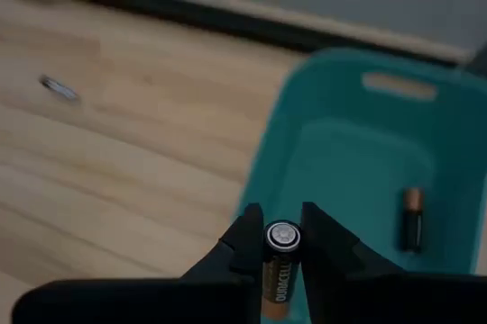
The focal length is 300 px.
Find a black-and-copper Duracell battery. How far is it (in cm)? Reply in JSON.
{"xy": [413, 193], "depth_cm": 22.6}
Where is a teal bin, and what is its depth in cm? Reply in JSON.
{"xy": [390, 124], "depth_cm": 23.5}
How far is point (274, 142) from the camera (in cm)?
19.7
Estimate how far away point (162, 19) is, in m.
0.301
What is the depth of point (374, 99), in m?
0.215
